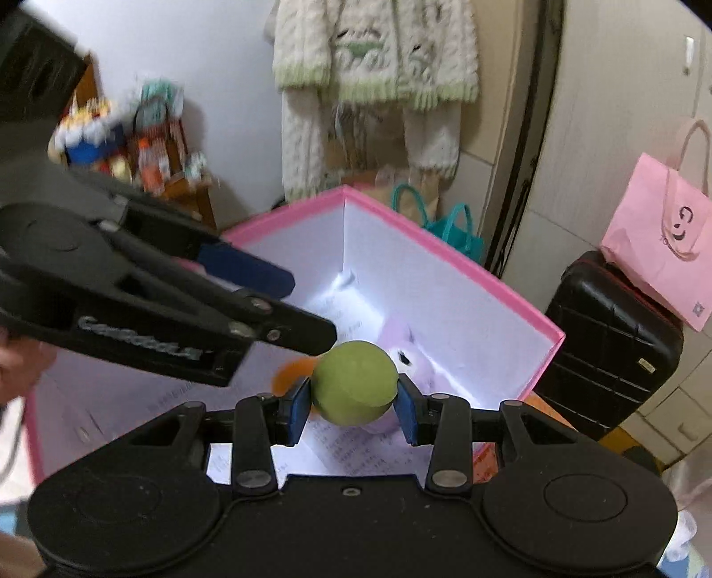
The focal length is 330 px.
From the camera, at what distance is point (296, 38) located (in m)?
0.529

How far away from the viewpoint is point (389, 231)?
0.245 metres

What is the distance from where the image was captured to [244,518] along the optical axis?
0.045 m

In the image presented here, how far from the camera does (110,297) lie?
0.060m

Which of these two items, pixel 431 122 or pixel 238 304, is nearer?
pixel 238 304

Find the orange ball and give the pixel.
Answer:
[289, 371]

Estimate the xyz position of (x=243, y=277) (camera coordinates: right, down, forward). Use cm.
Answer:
(-5.8, -1.7, 17.2)

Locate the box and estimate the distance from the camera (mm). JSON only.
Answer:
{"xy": [512, 298], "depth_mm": 181}

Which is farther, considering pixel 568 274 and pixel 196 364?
pixel 568 274

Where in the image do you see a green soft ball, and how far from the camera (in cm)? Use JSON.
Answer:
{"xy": [356, 383], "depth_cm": 12.8}

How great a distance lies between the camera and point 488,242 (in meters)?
1.104

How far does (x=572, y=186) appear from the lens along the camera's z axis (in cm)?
65.3

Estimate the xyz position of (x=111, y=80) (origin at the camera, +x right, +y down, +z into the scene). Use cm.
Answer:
(-84.4, -80.8, 71.9)

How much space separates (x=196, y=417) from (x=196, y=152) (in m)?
1.349

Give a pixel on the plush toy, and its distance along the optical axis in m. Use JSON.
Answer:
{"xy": [414, 356], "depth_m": 0.236}

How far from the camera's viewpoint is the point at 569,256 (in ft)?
2.471

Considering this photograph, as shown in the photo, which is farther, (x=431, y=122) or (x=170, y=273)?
(x=431, y=122)

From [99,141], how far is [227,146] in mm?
571

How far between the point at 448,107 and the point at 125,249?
103.0 centimetres

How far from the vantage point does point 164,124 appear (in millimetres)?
877

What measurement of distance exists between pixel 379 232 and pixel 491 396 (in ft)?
0.503

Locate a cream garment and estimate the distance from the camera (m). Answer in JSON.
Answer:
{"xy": [374, 67], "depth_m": 0.622}
